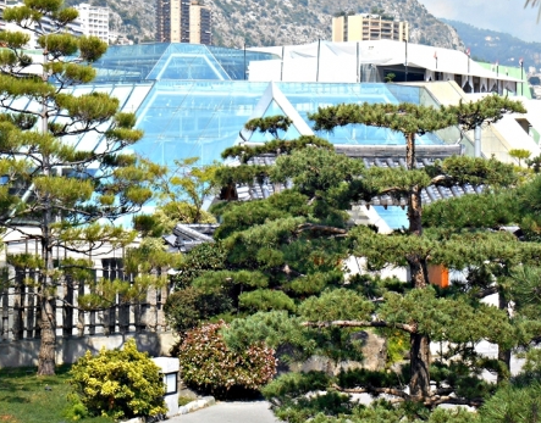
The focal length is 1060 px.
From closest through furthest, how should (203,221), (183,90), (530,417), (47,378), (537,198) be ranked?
(530,417) < (537,198) < (47,378) < (203,221) < (183,90)

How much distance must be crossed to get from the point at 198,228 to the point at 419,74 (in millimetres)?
39069

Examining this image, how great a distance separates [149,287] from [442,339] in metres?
8.50

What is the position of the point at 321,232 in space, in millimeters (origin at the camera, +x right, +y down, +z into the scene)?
(505, 204, 10497)

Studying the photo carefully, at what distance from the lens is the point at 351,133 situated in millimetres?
31211

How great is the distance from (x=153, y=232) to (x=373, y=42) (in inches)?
1734

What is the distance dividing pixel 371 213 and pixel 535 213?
18.3m

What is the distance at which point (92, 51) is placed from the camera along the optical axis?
14910mm

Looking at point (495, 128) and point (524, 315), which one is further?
point (495, 128)

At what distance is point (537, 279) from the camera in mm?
7125

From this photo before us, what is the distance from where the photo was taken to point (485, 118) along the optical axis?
973cm

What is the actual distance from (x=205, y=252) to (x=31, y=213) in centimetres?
296

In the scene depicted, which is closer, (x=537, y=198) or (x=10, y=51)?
(x=537, y=198)

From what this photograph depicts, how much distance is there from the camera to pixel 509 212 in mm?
8660

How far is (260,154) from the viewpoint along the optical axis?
1958 cm

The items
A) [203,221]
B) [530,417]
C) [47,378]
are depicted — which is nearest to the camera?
[530,417]

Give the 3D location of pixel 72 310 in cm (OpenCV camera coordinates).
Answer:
(-295, 148, 1582)

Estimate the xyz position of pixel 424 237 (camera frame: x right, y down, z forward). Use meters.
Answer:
(1.27, 0.21, 8.83)

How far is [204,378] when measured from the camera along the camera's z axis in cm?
1403

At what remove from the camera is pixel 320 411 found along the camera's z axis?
871 cm

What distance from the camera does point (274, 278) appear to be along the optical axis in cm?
1504

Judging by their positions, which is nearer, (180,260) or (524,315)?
(524,315)

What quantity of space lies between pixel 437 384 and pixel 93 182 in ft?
22.7
